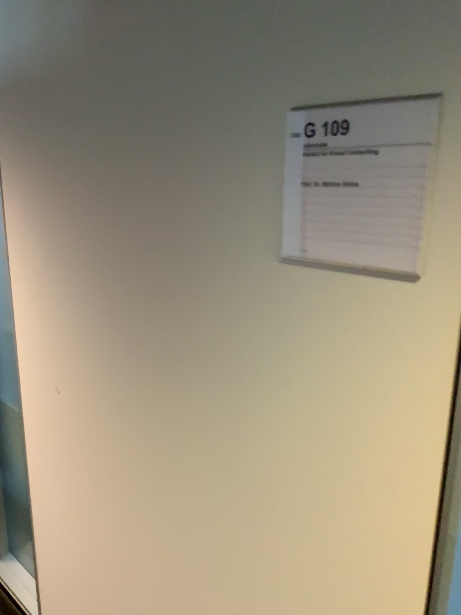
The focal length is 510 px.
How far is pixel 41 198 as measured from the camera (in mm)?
1282

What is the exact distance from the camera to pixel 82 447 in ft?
4.44

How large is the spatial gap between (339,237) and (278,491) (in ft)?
1.48

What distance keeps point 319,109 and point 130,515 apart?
1.01 metres

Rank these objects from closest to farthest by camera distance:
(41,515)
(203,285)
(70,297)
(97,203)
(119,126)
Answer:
(203,285) → (119,126) → (97,203) → (70,297) → (41,515)

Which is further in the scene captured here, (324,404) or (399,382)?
(324,404)

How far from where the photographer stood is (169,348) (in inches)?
40.3

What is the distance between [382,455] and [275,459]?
0.21 m

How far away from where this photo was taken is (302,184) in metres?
0.74

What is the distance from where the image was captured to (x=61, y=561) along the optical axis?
1.57m

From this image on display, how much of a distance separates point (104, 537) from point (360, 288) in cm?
104

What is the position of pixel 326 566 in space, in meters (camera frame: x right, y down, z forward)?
(0.16, 0.42, 0.83)

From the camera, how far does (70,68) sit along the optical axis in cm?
109

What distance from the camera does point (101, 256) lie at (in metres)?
1.13

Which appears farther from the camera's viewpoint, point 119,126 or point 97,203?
point 97,203

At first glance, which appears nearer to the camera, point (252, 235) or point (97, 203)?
point (252, 235)

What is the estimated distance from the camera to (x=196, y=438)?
101 cm

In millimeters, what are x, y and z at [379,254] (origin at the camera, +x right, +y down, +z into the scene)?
(196, -70, 669)

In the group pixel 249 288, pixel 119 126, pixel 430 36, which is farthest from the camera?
pixel 119 126

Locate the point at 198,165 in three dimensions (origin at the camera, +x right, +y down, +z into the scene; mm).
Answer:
(-55, -246, 877)

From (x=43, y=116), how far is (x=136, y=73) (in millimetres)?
367

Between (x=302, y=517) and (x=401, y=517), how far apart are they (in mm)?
185

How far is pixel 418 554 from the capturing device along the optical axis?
0.71m
